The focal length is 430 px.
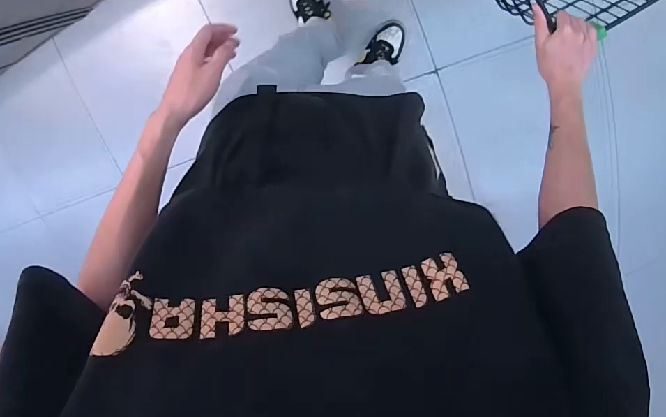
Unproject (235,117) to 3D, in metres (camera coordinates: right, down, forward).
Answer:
(-0.112, -0.104, 0.477)

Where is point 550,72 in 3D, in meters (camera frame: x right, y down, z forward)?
(0.291, -0.165, 0.492)

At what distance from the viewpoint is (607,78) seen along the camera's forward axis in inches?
47.33

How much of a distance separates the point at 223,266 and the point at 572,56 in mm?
495

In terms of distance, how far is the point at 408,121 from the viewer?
495 millimetres

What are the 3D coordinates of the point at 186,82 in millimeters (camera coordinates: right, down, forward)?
(-152, -129, 415)

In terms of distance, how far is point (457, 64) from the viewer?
4.031ft

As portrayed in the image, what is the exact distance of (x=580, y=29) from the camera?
0.47m

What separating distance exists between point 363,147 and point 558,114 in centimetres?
25.5

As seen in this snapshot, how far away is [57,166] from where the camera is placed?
1487mm

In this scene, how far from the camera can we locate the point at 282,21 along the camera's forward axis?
3.705 feet

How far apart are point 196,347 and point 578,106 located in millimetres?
497

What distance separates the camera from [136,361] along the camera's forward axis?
22.3 centimetres

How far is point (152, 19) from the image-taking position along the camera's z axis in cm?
117.1

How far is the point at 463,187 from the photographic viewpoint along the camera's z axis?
141.1cm
